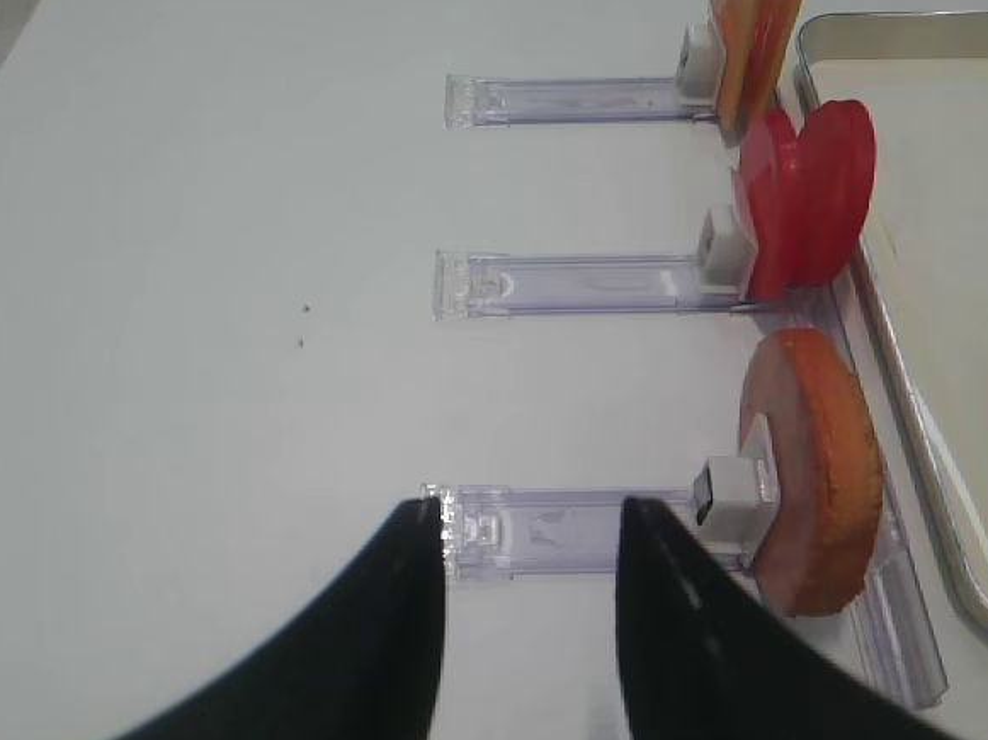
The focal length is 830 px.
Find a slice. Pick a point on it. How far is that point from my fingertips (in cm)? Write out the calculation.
Where the fingertips would meet: pixel (532, 531), depth ≈ 12.1 cm
Slice: pixel (813, 558), depth ≈ 24.9 cm
Forward = object depth - fingertip depth = 24.9 - 12.1 = 12.8 cm
Right of the fingertips ≈ 8.4 cm
Down from the fingertips ≈ 3.7 cm
Straight-line distance = sqrt(forward^2 + right^2 + down^2) = sqrt(12.8^2 + 8.4^2 + 3.7^2) = 15.8 cm
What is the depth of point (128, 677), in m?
0.301
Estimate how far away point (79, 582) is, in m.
0.322
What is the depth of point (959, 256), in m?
0.406
